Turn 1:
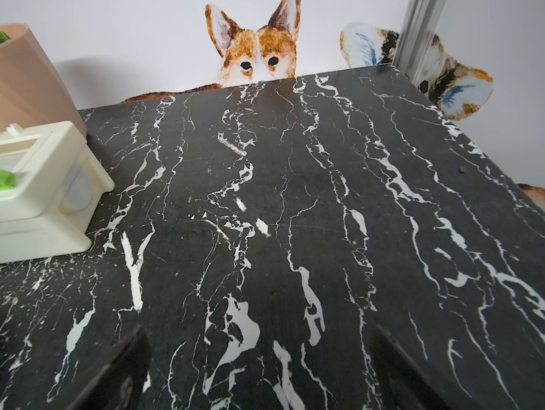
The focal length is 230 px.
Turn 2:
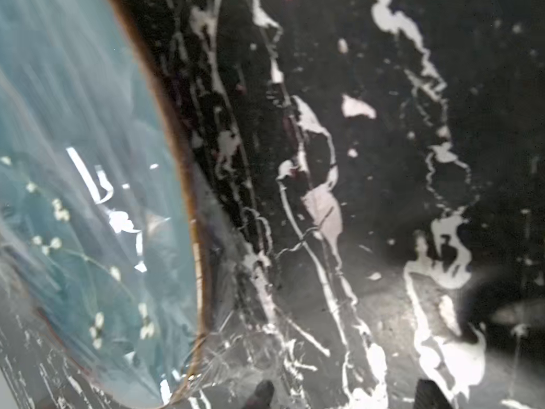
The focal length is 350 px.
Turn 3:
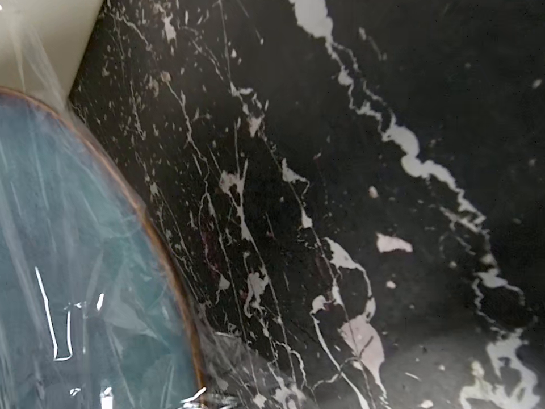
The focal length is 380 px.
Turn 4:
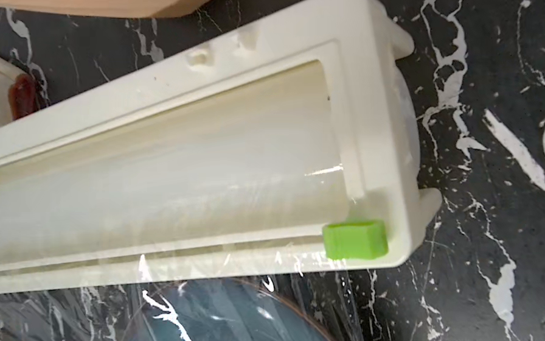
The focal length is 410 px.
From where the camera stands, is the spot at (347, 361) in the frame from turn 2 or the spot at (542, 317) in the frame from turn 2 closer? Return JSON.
{"result": "spot at (542, 317) in the frame from turn 2"}
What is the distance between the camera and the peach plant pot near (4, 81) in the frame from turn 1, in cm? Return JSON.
{"result_cm": 21.5}
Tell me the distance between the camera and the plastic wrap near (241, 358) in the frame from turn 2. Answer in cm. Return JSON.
{"result_cm": 17.6}
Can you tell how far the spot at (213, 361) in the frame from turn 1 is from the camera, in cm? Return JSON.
{"result_cm": 14.8}
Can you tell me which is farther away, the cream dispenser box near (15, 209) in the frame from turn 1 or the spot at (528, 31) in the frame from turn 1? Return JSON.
{"result": "spot at (528, 31) in the frame from turn 1"}
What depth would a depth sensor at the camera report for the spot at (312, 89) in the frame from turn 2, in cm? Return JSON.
{"result_cm": 10.9}
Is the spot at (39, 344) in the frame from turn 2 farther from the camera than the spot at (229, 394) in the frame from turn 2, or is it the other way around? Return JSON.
{"result": "spot at (39, 344) in the frame from turn 2"}
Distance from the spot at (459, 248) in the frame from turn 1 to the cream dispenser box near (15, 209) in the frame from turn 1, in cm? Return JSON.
{"result_cm": 33.3}
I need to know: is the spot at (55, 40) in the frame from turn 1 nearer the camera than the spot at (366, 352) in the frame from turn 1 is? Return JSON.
{"result": false}
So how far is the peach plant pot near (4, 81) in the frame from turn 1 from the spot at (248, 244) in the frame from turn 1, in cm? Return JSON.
{"result_cm": 28.5}
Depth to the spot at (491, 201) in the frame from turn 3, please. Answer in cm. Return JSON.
{"result_cm": 11.0}
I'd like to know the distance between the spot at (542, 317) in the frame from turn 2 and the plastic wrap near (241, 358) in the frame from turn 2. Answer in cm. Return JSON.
{"result_cm": 13.4}
